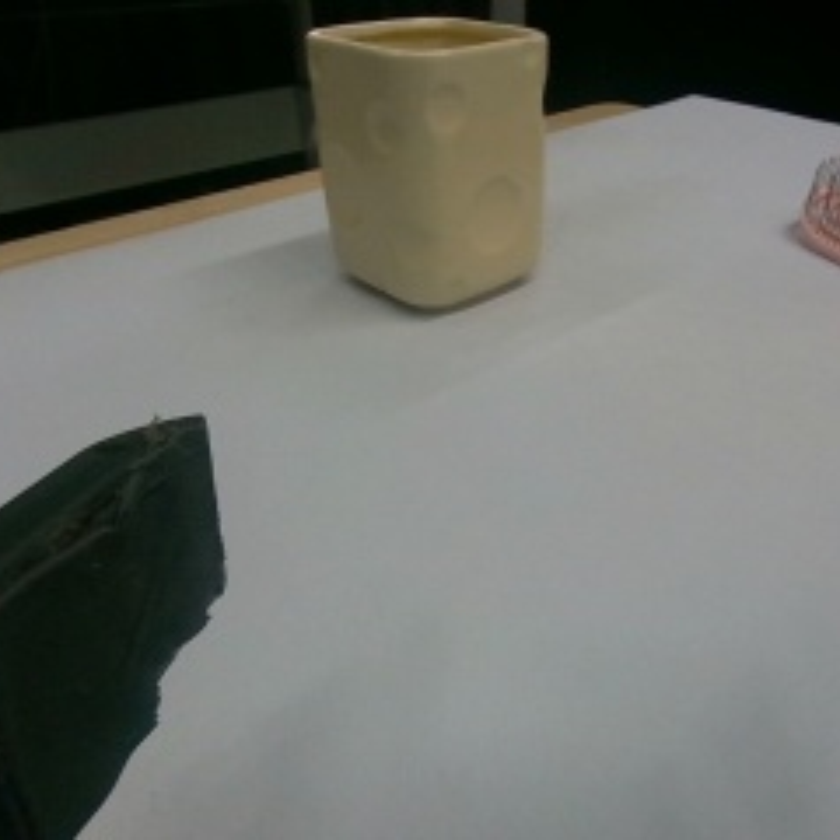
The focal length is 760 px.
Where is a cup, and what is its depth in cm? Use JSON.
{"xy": [425, 82], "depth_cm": 28.4}
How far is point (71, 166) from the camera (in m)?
1.56
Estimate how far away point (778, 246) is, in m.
0.42
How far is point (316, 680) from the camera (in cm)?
18.7
